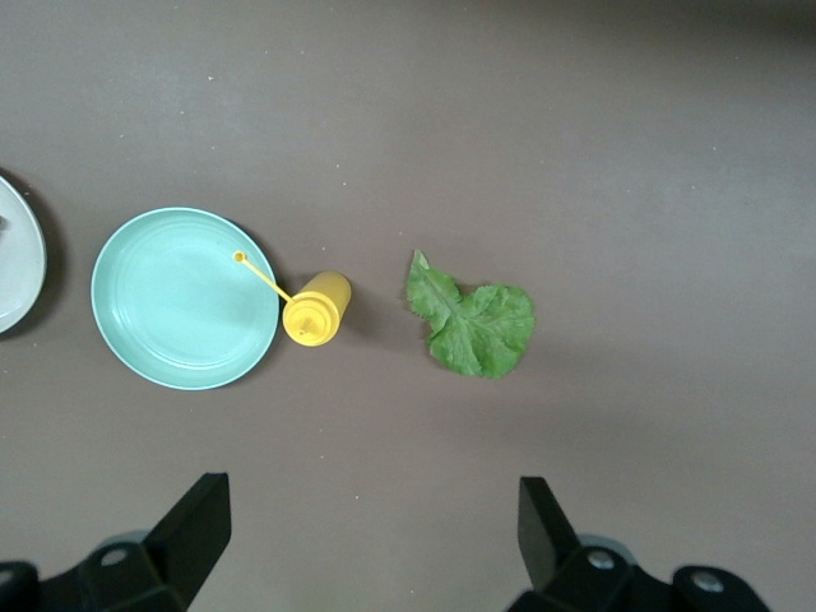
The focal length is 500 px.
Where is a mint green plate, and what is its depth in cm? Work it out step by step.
Location: (182, 313)
Edge pixels: (185, 208), (185, 389)
Apparent span = 389 - 208 = 181 px
Real span ≈ 19.8 cm
Depth = focal length × real span / apparent span = 500 × 19.8 / 181 = 54.7 cm
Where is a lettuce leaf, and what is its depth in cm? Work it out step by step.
Location: (482, 328)
Edge pixels: (409, 300), (527, 344)
Apparent span = √((527 - 409)² + (344 - 300)²) = 126 px
Real span ≈ 14.4 cm
Depth = focal length × real span / apparent span = 500 × 14.4 / 126 = 57.1 cm
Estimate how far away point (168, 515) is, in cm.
12.3
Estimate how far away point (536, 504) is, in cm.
12.8
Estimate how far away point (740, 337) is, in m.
0.58
